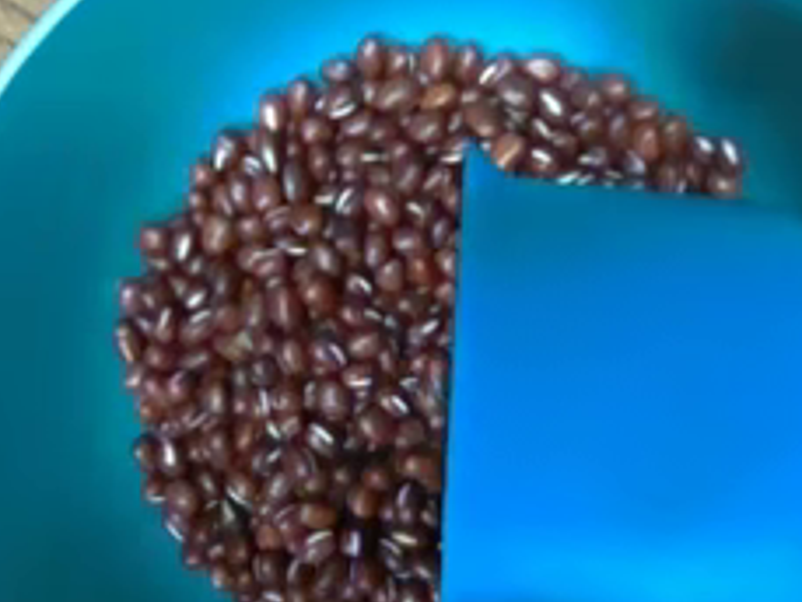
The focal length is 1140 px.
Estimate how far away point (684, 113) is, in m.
0.207
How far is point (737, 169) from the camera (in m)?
0.206
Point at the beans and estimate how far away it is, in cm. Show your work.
Pixel: (288, 400)
Edge pixels: (215, 578), (533, 58)
Apparent span = sqrt((533 - 215)**2 + (578 - 58)**2) = 610 px
Actual span ~ 11.7 cm
Distance = focal length * actual span / apparent span = 1140 * 11.7 / 610 = 21.9 cm
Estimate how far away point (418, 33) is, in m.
0.208
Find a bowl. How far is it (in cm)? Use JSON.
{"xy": [22, 257], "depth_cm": 18.8}
